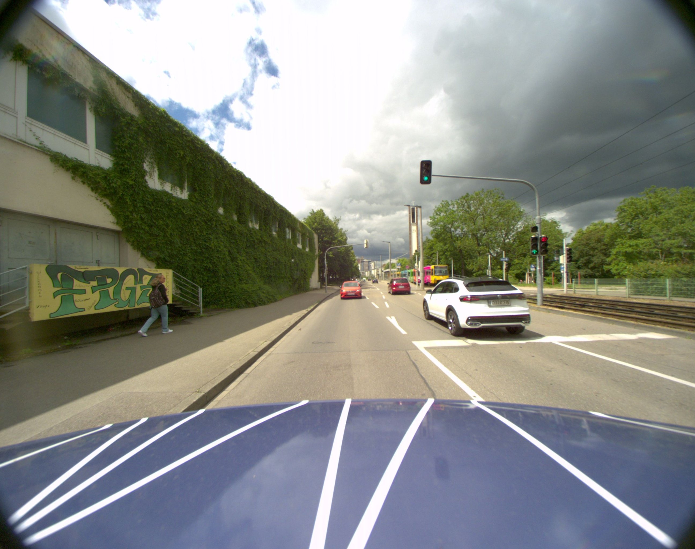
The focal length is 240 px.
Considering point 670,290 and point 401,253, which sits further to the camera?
point 401,253

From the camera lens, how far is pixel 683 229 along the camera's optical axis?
45211 millimetres

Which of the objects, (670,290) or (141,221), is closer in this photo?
(141,221)

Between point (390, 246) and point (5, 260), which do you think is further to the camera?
point (390, 246)

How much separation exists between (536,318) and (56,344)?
11.2 metres

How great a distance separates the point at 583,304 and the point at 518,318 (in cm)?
1264

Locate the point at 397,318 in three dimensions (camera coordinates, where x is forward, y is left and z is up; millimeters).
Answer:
(9960, -1979, -1700)

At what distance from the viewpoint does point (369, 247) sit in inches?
1150

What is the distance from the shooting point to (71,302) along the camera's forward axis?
5.54 m

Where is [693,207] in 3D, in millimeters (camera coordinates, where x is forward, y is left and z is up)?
(47187, -66578, 13554)

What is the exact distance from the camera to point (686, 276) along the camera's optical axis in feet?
42.8

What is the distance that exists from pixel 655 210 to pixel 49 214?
291 ft

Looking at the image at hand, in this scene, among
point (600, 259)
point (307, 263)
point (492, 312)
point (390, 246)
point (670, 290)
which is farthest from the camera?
point (600, 259)

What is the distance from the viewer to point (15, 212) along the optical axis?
5794mm

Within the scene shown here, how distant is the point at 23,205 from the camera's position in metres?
5.93

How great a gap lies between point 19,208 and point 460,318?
10.9 m

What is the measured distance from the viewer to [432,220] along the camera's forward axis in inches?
1950

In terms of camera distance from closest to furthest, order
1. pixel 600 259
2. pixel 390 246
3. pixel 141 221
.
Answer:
pixel 141 221, pixel 390 246, pixel 600 259

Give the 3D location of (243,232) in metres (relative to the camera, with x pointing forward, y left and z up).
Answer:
(15.42, 6.63, 2.86)

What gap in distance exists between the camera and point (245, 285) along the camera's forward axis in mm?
14039

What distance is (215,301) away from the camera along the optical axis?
13063 mm

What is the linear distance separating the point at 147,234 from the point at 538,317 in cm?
1215

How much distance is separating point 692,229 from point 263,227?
246 ft
